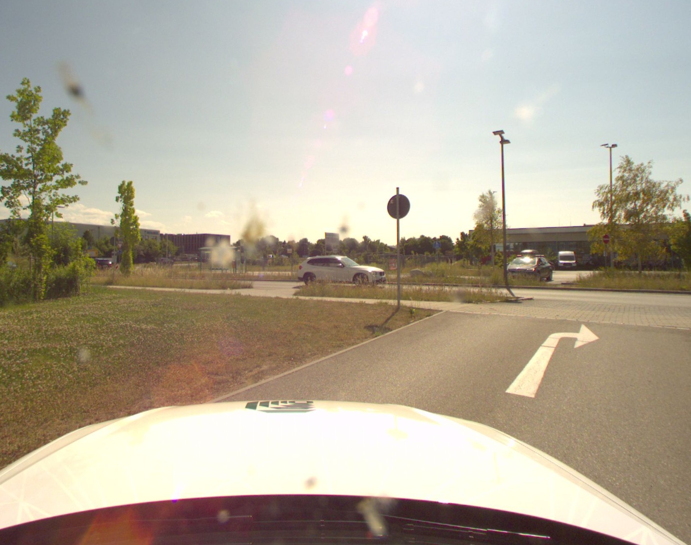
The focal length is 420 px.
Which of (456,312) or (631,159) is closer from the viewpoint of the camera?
(456,312)

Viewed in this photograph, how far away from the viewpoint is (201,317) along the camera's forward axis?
8.27 metres

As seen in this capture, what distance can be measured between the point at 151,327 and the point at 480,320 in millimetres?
6392

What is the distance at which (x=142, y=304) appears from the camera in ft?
31.8

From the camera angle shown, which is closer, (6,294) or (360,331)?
(360,331)

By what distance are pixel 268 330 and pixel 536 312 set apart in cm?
663

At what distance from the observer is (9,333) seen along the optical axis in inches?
235

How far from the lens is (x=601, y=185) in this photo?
3155 cm

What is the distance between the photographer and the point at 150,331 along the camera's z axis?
6682 mm

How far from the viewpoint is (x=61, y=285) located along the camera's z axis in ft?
37.4

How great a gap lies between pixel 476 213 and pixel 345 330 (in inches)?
1199

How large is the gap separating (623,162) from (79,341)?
114 feet

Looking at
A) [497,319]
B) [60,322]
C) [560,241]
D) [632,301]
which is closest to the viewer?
[60,322]

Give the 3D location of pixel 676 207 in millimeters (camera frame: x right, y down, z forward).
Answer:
(19776, -4135, 29378)

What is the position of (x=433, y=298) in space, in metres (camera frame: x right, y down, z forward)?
(2.57, 0.77, 13.73)

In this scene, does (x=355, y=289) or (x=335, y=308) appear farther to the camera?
(x=355, y=289)

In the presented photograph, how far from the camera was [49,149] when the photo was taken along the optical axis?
11542 mm

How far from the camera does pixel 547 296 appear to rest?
1652cm

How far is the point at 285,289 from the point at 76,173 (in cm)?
964

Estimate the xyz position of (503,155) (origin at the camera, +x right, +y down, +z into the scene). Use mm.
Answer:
(7156, -5532, 20942)

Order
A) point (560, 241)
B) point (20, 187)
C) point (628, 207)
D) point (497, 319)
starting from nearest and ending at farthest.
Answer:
point (497, 319), point (20, 187), point (628, 207), point (560, 241)

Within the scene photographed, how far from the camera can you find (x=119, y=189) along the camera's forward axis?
878 inches

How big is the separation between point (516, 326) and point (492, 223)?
28.9m
